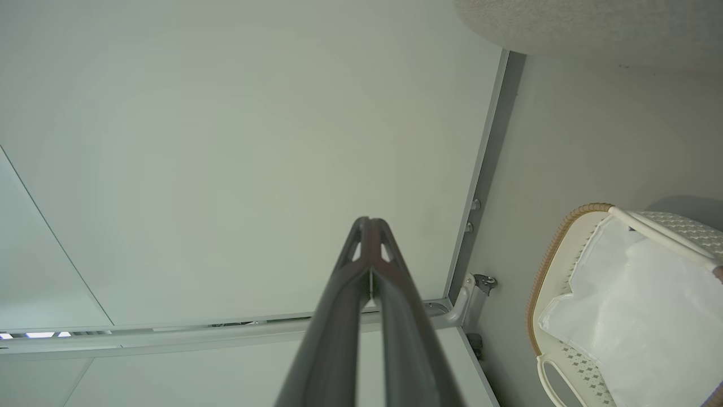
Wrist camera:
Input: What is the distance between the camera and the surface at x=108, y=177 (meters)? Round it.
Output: 0.64m
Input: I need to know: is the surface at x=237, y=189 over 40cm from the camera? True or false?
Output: true
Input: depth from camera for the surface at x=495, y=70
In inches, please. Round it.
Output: 25in
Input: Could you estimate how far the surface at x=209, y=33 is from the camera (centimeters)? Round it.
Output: 54cm
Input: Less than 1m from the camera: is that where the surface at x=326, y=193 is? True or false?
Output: true
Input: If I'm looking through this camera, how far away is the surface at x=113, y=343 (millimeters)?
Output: 805mm
